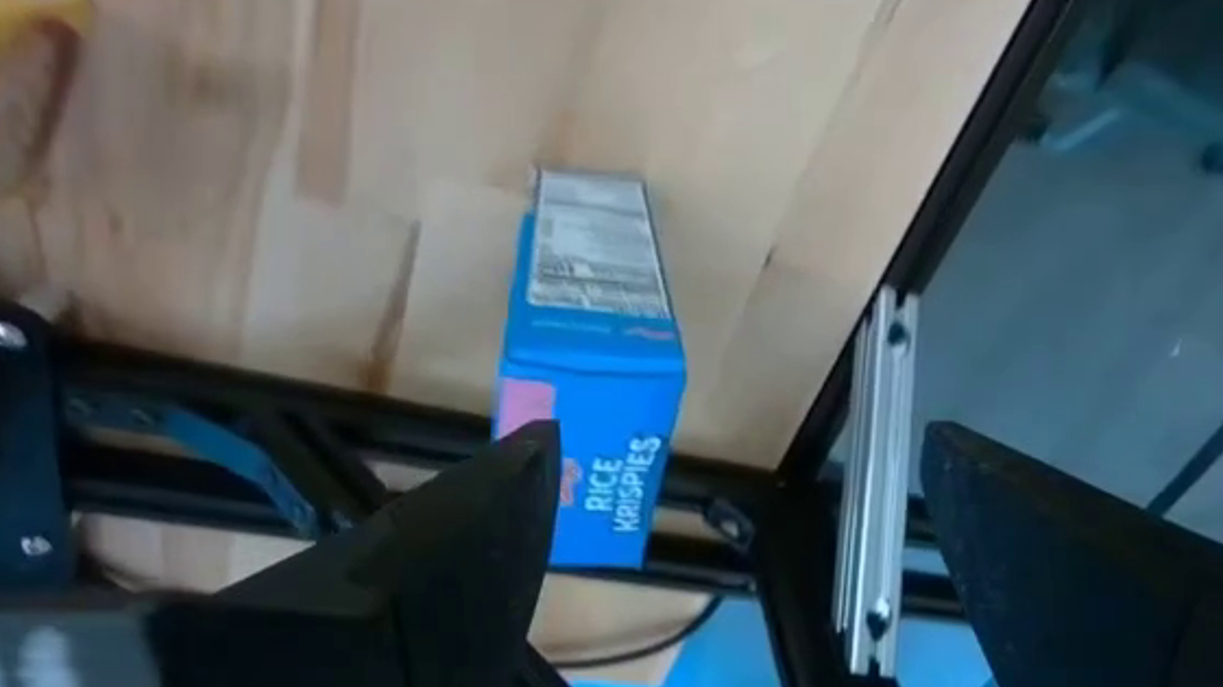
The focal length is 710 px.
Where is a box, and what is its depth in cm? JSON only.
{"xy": [591, 367], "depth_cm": 16.9}
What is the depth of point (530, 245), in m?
0.209
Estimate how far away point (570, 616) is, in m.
0.380
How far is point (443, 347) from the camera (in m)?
0.290
